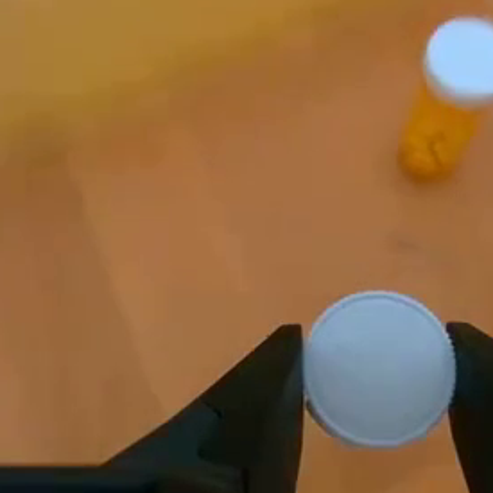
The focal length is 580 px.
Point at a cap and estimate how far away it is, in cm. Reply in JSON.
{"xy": [377, 345], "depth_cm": 9.9}
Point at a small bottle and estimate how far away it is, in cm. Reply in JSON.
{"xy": [468, 54], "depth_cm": 16.5}
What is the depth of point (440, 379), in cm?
9.6
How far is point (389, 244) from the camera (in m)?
0.213
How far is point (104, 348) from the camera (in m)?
0.199
